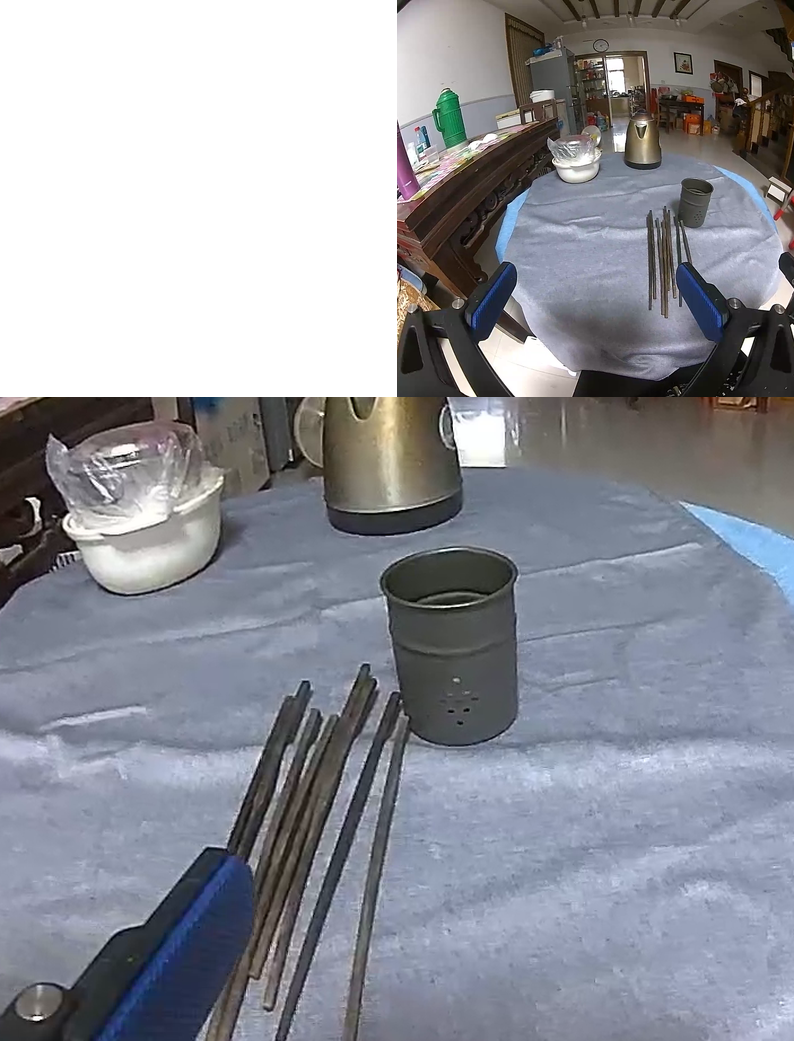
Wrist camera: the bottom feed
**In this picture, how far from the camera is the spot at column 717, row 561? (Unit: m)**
0.566m

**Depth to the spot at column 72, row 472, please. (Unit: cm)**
60.8cm

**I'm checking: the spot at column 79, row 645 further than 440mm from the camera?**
yes

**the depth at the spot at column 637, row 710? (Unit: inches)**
16.9in

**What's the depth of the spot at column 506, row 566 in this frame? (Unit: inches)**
15.7in

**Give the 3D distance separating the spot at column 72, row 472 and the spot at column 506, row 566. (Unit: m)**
0.470m

